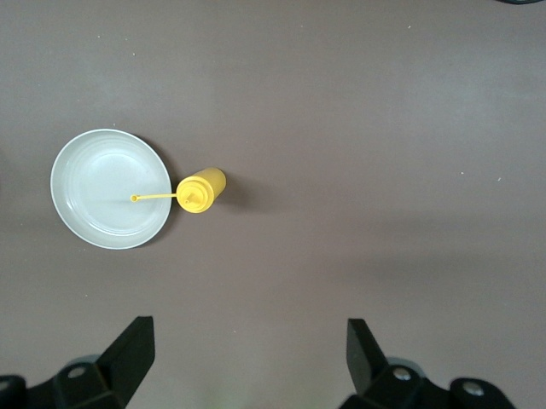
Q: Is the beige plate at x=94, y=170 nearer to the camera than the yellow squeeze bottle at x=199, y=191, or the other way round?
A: The yellow squeeze bottle.
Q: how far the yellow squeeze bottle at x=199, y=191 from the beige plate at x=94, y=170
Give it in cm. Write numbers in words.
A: Twenty-six centimetres.
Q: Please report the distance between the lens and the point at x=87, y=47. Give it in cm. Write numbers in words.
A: Fifty-one centimetres.
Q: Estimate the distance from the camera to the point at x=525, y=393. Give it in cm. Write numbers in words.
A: Sixty-three centimetres.
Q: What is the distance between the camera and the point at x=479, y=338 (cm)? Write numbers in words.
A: Sixty-one centimetres.
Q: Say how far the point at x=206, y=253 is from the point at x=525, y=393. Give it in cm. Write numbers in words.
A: Sixty-six centimetres.
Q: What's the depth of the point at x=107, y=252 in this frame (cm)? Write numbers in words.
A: Fifty-eight centimetres.
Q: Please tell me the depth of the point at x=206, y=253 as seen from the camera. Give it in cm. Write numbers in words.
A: Fifty-eight centimetres.
